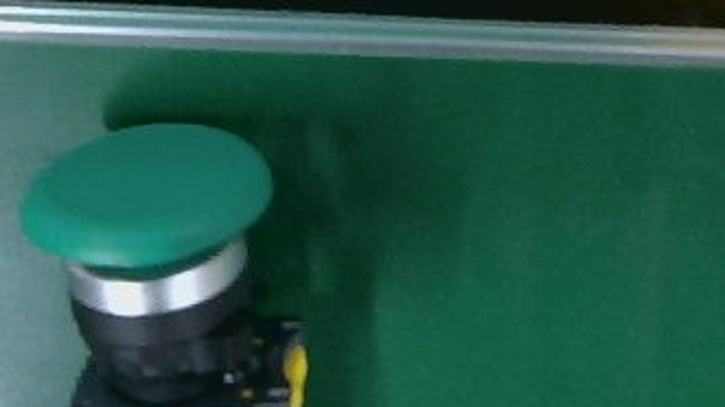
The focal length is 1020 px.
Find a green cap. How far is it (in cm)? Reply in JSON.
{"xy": [145, 198], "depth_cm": 16.6}
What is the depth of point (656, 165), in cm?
17.4
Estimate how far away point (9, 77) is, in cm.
17.5
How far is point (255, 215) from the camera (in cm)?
16.9
